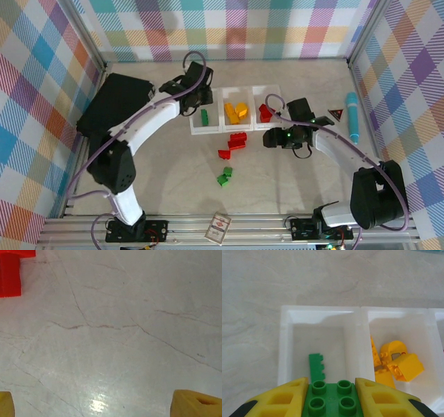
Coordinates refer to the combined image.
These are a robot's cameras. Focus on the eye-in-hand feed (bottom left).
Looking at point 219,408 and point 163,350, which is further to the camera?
point 163,350

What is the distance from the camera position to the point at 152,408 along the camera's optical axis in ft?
0.574

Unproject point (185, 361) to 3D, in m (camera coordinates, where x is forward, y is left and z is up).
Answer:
(0.162, -0.047, -0.018)

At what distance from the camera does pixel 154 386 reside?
0.171 m

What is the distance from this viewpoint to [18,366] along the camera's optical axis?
203mm

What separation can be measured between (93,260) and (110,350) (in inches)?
2.51

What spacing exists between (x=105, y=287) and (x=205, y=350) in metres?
0.074

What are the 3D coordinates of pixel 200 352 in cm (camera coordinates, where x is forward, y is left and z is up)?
(15.8, -5.5, -1.1)

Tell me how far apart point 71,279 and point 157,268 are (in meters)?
0.061

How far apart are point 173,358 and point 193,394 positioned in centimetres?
7.4

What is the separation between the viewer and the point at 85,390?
0.188 m

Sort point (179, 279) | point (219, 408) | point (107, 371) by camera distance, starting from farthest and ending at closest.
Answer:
point (107, 371)
point (179, 279)
point (219, 408)

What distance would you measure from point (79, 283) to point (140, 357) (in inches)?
2.61

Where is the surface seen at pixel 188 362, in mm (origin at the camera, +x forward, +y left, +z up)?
(162, -48, -18)

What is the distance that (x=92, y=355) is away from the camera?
0.181 m

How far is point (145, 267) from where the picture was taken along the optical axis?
15.7 centimetres

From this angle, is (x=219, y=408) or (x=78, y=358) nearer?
(x=219, y=408)

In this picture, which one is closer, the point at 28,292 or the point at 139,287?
the point at 139,287

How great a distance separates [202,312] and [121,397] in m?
0.080

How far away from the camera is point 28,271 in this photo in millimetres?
183

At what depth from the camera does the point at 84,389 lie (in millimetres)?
188

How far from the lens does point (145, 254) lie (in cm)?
15.6

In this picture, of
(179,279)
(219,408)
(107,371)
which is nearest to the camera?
(219,408)
